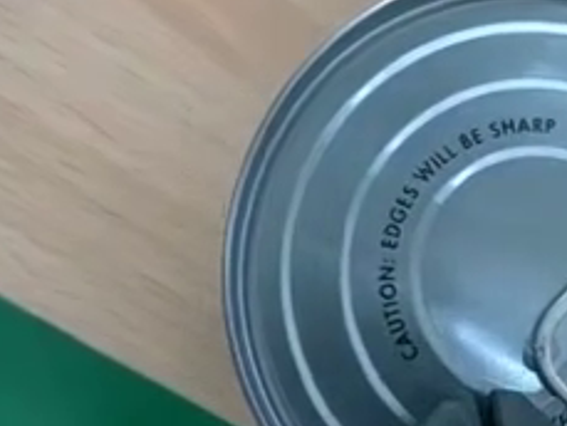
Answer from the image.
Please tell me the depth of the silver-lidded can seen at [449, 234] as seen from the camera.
About 109 mm
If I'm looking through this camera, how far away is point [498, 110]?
About 109 mm
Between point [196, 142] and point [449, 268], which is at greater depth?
Point [196, 142]
